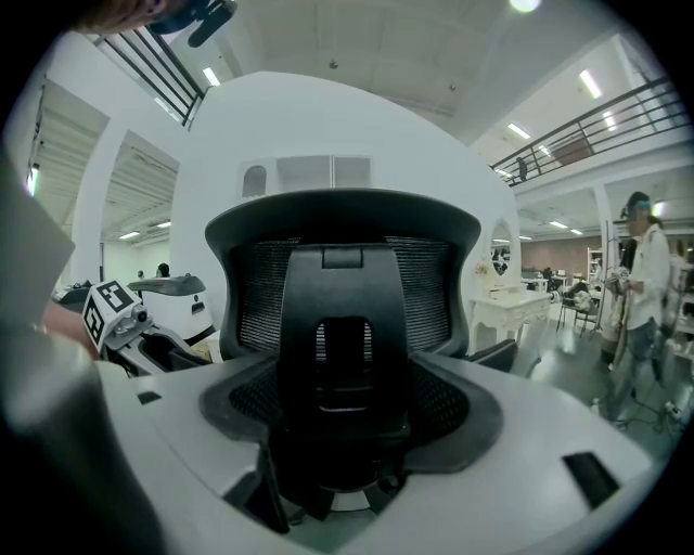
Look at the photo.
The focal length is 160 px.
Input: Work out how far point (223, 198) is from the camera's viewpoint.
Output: 39.6 inches.
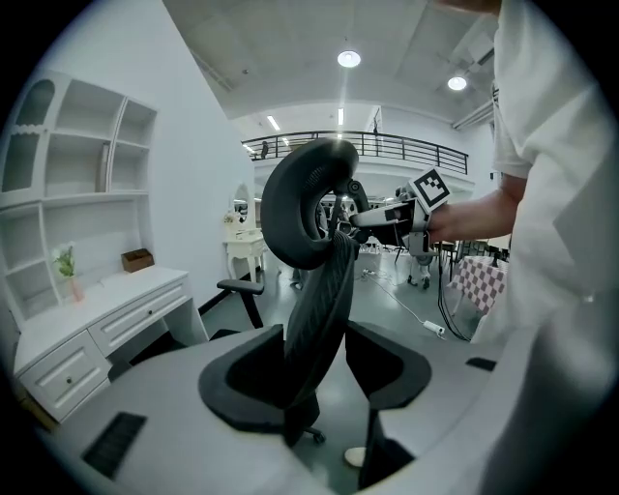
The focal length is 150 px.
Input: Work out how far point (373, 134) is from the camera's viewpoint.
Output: 144.0 inches.
